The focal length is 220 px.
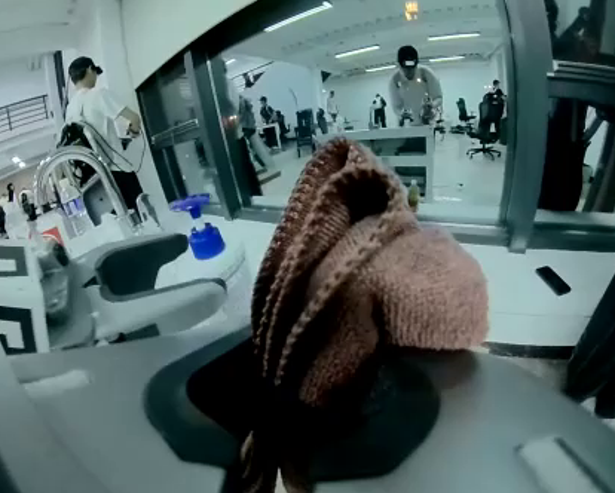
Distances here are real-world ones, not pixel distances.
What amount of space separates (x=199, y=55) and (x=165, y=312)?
1.632 m

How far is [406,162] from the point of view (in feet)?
5.693

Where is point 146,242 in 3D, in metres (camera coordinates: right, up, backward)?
(-0.159, -0.002, -0.194)

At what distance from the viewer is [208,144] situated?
1.274 m

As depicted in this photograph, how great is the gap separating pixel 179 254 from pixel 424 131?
189.1 centimetres

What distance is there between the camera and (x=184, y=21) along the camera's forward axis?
805mm

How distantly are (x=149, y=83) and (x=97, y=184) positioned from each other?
40.20 inches

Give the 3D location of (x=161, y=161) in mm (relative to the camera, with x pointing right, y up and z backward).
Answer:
(-1423, 775, -1807)

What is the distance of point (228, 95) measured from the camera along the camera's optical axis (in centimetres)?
127.0

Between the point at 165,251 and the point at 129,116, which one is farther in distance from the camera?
the point at 129,116

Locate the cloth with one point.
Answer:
(354,276)

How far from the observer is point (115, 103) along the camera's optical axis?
97.8 centimetres

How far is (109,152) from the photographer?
103.5 cm

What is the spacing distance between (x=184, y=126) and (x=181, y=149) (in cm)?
62.0

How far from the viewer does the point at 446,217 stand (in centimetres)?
104.0

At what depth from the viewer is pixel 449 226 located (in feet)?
3.163

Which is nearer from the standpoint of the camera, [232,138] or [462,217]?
[462,217]

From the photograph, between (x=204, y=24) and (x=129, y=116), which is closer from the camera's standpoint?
(x=204, y=24)
